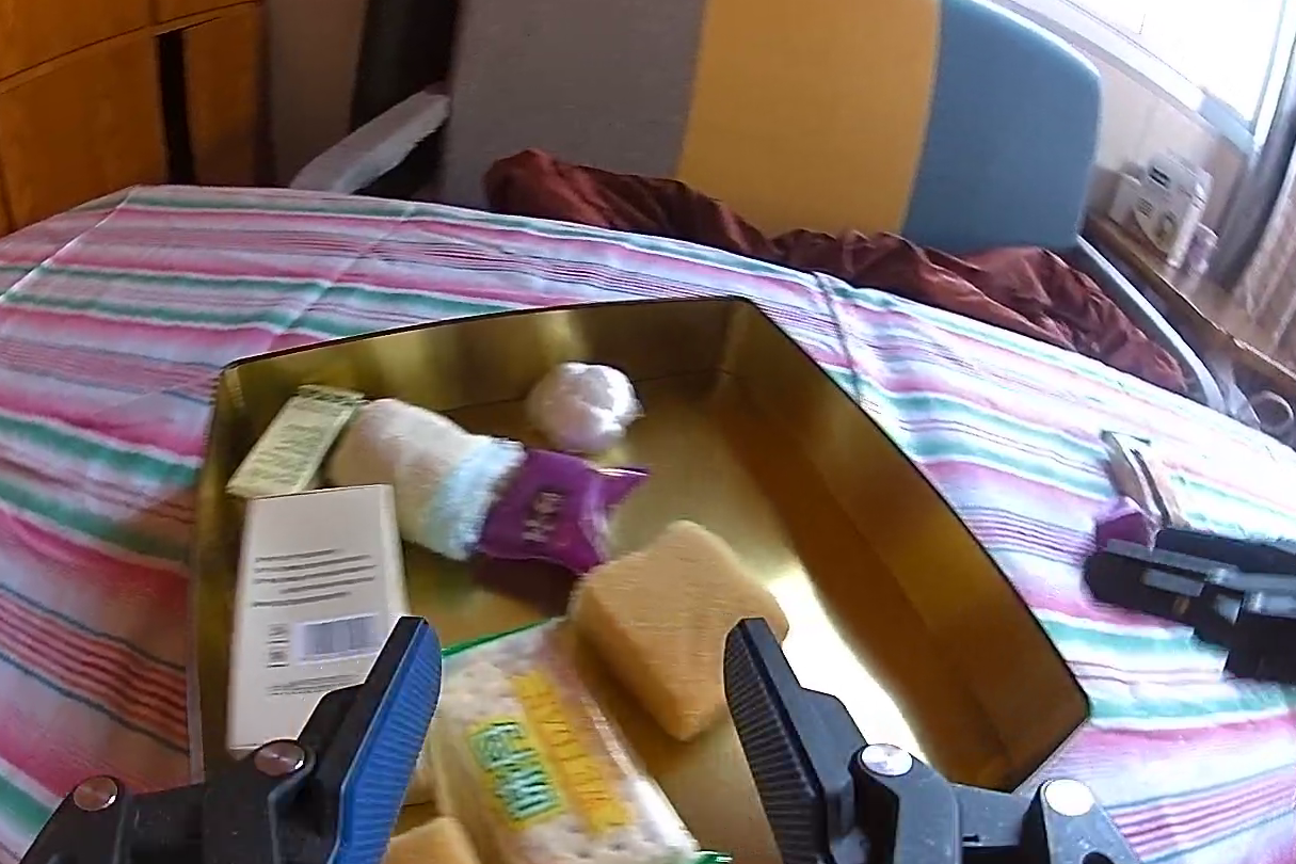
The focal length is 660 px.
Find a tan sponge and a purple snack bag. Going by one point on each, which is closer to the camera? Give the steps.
Tan sponge: at (657, 608), depth ≈ 20.5 cm
Purple snack bag: at (556, 502), depth ≈ 24.8 cm
Depths: 20.5 < 24.8
Closer to the camera: tan sponge
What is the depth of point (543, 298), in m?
0.418
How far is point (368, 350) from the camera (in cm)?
28.8
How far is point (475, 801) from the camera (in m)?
0.167
